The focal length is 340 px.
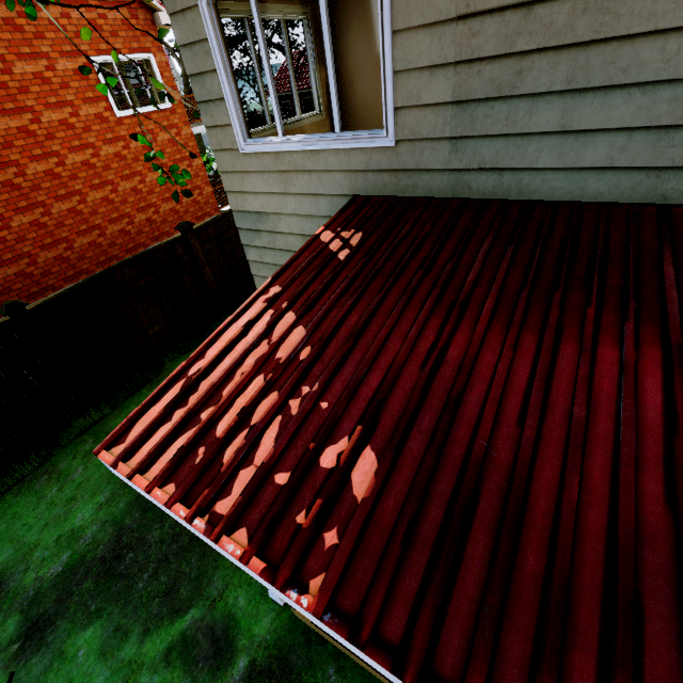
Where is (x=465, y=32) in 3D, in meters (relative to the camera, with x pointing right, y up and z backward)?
(0.90, 2.25, -2.48)

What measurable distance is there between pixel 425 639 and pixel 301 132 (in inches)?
245

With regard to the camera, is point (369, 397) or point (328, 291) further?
point (328, 291)

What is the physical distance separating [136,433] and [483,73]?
3.47 m

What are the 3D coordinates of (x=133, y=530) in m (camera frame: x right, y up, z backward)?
(-2.95, -2.69, -4.85)

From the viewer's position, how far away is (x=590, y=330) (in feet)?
6.08

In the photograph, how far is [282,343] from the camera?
231 cm

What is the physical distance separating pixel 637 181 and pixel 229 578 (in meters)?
5.68

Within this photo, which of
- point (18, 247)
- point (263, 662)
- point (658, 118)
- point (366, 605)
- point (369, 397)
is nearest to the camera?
point (366, 605)

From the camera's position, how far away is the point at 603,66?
7.36ft

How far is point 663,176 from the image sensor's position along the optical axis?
2.41m

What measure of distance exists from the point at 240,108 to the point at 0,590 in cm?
677

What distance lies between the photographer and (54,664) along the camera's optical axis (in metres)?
3.78

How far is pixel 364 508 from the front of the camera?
1.44 m

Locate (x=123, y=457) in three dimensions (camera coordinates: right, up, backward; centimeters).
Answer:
(-120, -64, -188)

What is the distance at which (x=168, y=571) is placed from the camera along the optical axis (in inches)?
172

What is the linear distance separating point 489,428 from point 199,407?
160 centimetres

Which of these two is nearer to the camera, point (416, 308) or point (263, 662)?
point (416, 308)

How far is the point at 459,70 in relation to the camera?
2.63 m

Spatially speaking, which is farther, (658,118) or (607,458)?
(658,118)

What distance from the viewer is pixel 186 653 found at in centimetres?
370

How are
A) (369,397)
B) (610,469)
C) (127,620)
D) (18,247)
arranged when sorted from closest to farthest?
(610,469) < (369,397) < (127,620) < (18,247)

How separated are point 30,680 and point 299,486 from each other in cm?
485
